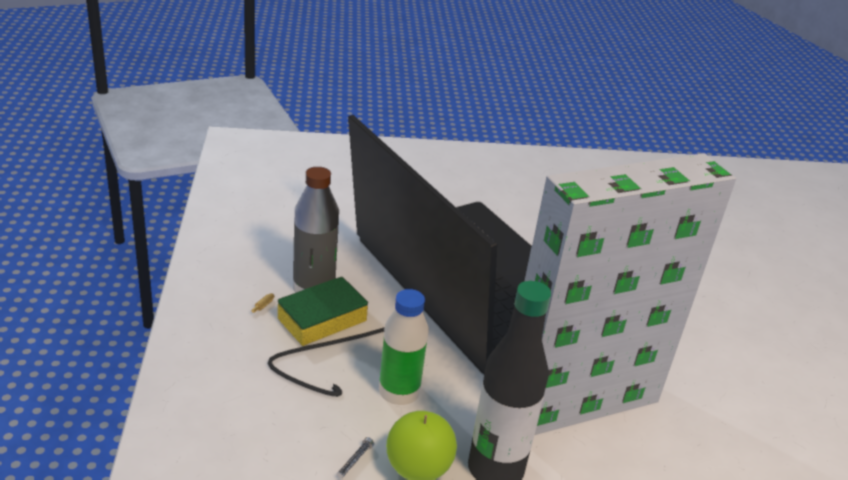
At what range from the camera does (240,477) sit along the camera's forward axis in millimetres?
880

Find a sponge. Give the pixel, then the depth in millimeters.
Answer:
[322, 310], 1052 millimeters

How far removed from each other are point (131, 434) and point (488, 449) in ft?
1.19

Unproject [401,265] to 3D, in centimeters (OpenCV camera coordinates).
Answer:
(-2.8, 3.2, 112.9)

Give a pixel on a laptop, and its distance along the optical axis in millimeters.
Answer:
(437, 246), 1017 millimeters

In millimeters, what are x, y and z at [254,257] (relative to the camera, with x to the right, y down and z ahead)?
(-223, 23, 1176)

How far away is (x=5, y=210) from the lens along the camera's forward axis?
2.57 m

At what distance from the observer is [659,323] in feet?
3.08

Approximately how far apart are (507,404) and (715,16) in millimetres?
4194

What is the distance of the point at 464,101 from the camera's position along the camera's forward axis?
3461mm

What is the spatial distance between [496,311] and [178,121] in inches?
51.40

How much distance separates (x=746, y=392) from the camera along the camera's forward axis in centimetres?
105.6

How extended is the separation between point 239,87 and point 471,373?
1518mm

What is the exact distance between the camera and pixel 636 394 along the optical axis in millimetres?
999

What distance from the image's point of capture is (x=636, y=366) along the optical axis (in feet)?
3.17

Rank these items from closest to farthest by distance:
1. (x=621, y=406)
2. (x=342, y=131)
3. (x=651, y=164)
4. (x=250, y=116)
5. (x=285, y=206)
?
(x=651, y=164) < (x=621, y=406) < (x=285, y=206) < (x=250, y=116) < (x=342, y=131)

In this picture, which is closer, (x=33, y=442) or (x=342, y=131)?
(x=33, y=442)

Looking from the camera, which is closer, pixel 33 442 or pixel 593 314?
pixel 593 314

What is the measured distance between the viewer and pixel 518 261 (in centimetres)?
120.8
